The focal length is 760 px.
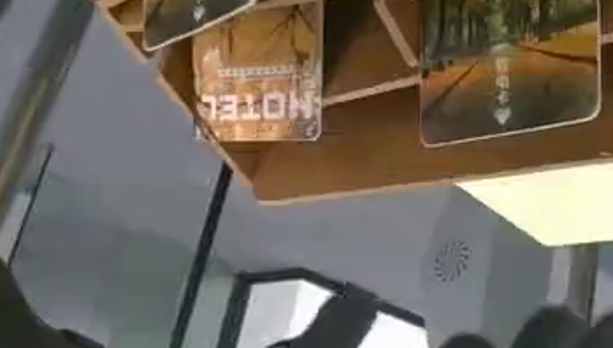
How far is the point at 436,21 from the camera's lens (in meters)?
0.20

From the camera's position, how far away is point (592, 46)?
16.8 centimetres

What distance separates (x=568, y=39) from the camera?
173mm

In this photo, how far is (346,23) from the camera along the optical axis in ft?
0.77

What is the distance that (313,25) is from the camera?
0.764 ft

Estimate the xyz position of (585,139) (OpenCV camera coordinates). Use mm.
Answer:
(72, -9, 188)

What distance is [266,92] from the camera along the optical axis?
0.24 m

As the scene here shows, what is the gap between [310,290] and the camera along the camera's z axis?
322.7cm

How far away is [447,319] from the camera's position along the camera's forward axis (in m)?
1.37

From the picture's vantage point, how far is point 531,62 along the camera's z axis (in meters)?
0.18
